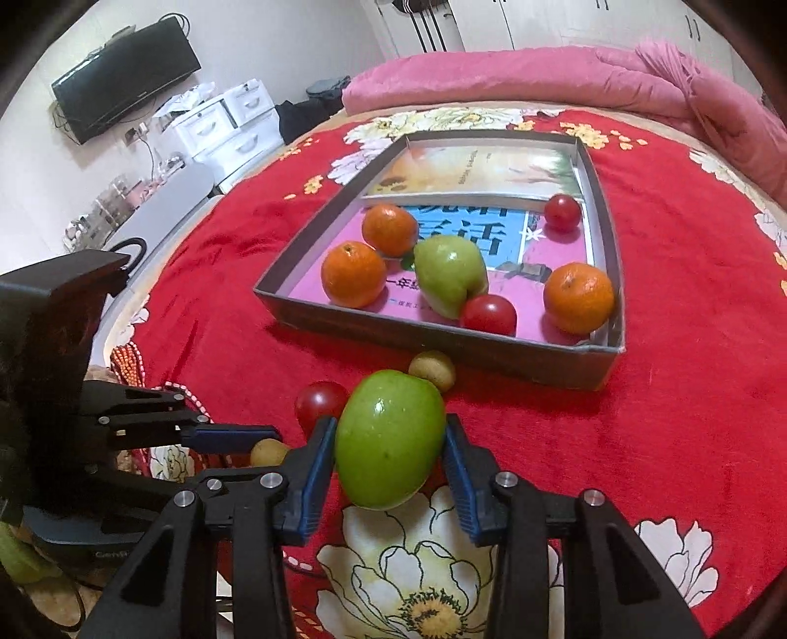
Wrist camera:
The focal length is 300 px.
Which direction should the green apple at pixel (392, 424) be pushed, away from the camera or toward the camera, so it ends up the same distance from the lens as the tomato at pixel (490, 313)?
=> Away from the camera
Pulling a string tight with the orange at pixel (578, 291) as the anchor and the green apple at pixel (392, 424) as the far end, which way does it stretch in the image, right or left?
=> Left
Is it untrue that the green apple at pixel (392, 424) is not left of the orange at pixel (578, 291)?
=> Yes
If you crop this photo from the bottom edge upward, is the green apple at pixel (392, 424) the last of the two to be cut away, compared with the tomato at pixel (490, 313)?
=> No
